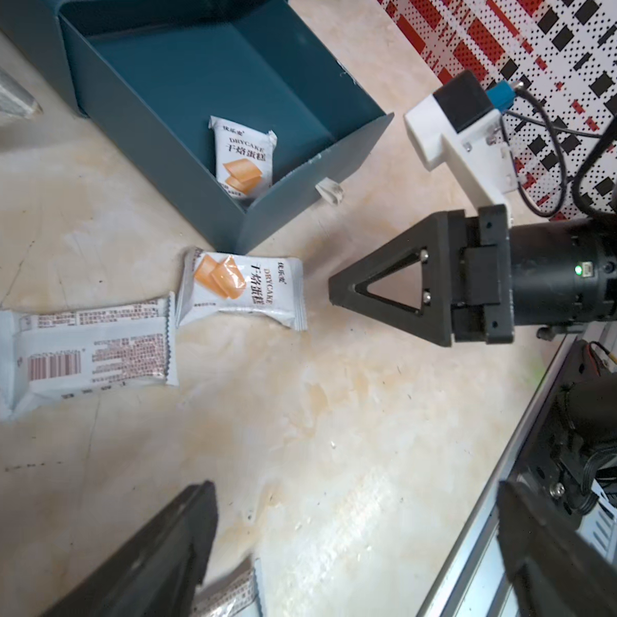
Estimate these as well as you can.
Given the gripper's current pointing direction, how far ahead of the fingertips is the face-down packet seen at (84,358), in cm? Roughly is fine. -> 9 cm
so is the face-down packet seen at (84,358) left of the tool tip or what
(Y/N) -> Y
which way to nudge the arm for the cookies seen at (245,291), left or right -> Left
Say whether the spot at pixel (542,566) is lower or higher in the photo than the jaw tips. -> Lower
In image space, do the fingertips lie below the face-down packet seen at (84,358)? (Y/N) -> Y
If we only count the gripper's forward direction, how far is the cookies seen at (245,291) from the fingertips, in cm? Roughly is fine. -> 15 cm
